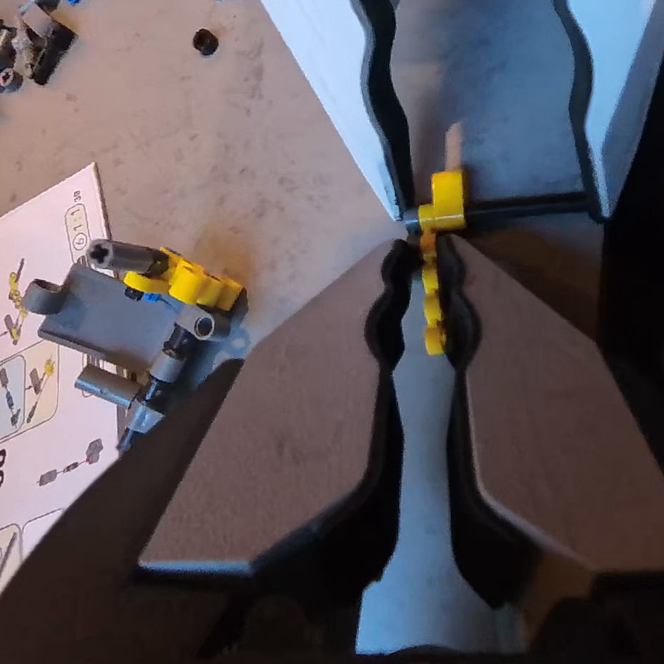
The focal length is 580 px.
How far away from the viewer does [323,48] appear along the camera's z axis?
0.403 ft

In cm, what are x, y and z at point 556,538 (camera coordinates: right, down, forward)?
(2.7, 2.4, 6.5)

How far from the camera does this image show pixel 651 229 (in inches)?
9.09

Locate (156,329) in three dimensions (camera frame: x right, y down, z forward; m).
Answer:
(-0.051, -0.002, 0.191)

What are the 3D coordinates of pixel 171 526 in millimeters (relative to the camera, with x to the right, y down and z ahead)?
(-18, 23, 74)

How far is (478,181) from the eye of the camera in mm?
148

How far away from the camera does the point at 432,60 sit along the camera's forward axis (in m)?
0.158

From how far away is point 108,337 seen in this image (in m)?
0.190

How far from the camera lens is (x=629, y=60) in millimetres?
100

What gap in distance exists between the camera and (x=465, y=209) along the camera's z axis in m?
0.144

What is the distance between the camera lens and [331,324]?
0.104 metres

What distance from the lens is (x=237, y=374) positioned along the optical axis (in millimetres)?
96
